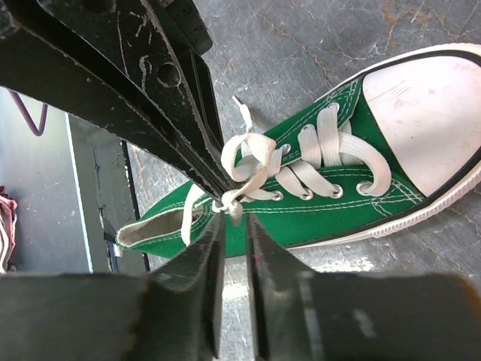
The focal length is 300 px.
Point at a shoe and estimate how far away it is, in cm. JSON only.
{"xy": [383, 153], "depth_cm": 14.9}
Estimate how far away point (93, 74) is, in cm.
9.2
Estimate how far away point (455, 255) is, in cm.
16.5
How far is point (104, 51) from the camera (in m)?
0.088
